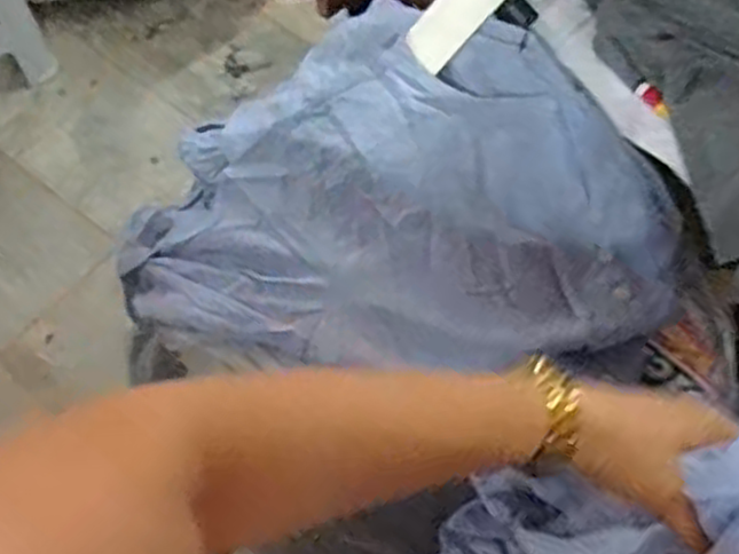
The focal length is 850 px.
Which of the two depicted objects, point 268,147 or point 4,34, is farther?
point 4,34

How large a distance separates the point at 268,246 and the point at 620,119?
279mm

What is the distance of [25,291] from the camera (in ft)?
5.358

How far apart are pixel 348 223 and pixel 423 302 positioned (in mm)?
82

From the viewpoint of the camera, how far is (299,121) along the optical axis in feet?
2.190

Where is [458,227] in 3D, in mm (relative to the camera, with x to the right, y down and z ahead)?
(63, -35, 623)

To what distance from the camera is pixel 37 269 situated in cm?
163.4

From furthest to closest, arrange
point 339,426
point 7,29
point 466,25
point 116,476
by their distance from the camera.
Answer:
point 7,29
point 466,25
point 339,426
point 116,476

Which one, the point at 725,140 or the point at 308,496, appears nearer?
the point at 308,496

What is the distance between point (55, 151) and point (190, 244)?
1.078 metres

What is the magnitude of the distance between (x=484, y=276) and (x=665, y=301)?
139mm

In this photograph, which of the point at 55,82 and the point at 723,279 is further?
the point at 55,82

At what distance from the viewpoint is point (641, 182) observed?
2.126 feet

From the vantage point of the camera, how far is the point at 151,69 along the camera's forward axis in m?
1.752

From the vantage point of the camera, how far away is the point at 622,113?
2.141 ft

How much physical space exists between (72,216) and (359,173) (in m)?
1.157

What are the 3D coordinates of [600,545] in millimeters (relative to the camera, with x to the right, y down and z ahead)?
(162, 189, 602)

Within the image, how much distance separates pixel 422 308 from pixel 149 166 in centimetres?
118.5

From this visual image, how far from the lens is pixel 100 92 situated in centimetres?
171.8

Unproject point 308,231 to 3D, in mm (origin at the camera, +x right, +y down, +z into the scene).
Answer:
(-47, -34, 652)

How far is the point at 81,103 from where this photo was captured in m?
1.713

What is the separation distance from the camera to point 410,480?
38.7 cm

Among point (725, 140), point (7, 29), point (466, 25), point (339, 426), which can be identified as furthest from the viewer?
point (7, 29)
